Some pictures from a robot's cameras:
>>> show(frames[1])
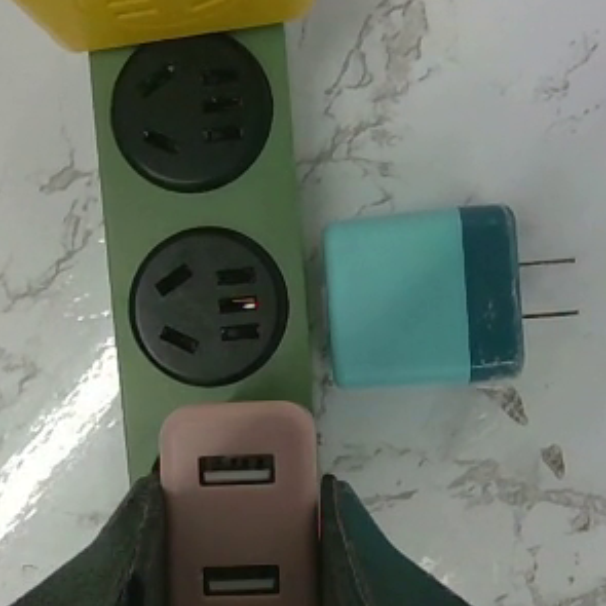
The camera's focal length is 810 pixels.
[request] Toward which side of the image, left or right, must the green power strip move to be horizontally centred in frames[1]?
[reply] right
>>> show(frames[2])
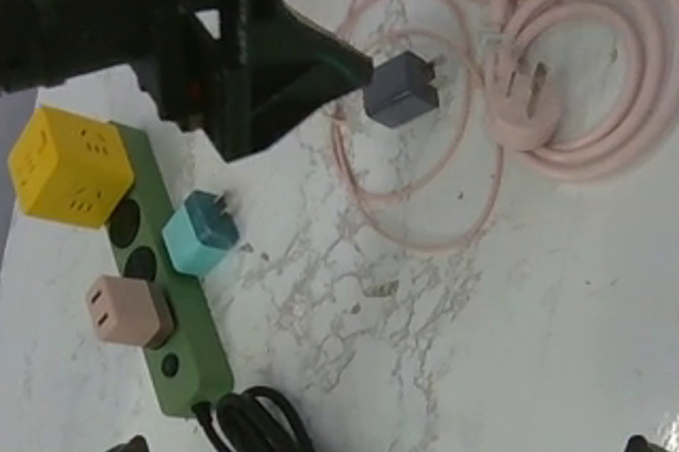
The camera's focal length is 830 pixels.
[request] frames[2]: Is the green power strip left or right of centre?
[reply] left
